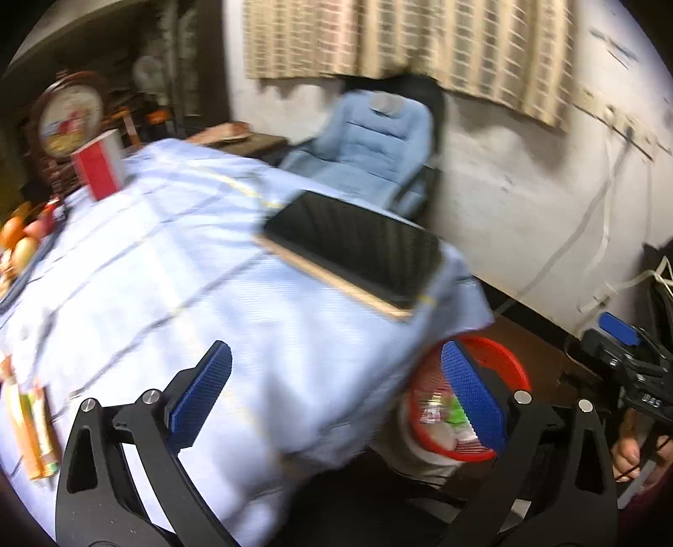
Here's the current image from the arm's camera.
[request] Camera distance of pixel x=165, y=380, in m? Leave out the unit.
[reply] 0.149
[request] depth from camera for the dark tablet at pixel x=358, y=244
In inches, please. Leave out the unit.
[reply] 8.3
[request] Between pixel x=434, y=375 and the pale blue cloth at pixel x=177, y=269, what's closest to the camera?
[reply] pale blue cloth at pixel x=177, y=269
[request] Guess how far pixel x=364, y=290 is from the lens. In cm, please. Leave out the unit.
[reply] 18.7
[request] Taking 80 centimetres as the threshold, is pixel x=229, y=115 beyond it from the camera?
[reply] Yes.
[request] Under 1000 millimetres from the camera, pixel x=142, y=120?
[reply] No.
